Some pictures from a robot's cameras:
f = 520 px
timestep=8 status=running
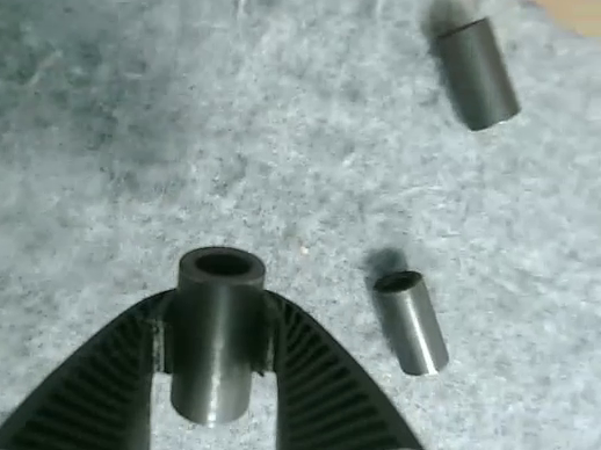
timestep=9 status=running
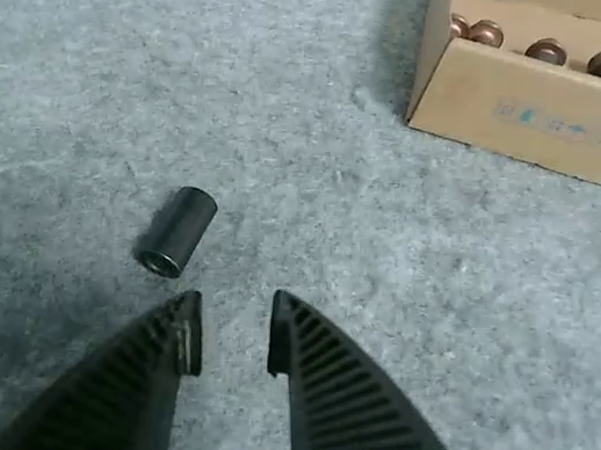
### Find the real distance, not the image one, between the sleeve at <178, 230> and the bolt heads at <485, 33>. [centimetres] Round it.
21

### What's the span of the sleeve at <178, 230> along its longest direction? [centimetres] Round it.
4

